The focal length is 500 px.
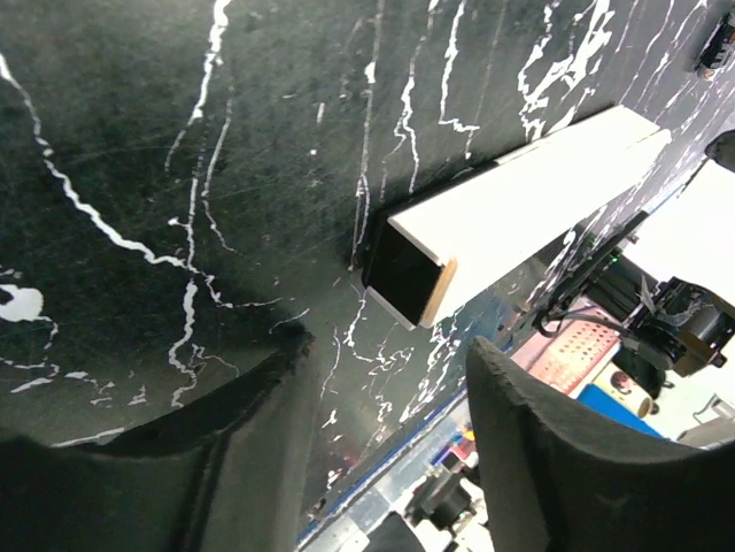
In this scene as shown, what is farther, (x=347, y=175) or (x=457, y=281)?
(x=457, y=281)

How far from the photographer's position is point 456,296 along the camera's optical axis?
0.454ft

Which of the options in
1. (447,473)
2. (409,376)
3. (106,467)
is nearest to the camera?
(106,467)

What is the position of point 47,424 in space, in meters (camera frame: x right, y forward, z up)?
(-0.060, 0.096, -0.028)

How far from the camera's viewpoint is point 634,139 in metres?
0.191

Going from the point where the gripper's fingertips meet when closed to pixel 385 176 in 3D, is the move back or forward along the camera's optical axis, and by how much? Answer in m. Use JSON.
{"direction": "back", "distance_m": 0.028}

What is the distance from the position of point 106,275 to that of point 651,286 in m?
0.551

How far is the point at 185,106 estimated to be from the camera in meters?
0.072

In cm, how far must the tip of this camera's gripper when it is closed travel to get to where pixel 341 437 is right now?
12.9

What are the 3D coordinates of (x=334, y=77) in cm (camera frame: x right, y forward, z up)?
(-0.6, 8.8, 3.5)

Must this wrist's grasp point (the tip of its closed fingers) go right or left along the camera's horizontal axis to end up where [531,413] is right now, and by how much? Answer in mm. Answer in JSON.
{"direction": "right", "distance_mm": 21}

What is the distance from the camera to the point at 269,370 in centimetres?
10.9

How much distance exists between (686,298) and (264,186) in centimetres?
51.7

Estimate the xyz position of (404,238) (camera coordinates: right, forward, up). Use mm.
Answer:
(10, 125, 9)

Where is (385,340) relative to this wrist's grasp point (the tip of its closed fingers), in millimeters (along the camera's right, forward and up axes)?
(1, 56, -8)

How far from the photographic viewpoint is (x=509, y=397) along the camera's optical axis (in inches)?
3.61

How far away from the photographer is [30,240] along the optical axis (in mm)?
69

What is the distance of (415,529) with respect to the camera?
112.1 centimetres

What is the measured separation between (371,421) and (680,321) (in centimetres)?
36.0

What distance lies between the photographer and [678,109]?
32.0 cm

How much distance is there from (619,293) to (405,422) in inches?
11.79

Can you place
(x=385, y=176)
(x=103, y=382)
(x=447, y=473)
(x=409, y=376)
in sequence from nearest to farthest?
(x=103, y=382), (x=385, y=176), (x=409, y=376), (x=447, y=473)

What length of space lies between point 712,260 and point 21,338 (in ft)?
2.855

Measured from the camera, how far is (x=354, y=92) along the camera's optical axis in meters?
0.094

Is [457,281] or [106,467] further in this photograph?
[457,281]

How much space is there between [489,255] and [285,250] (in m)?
0.058

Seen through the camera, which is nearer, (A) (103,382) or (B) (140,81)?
(B) (140,81)
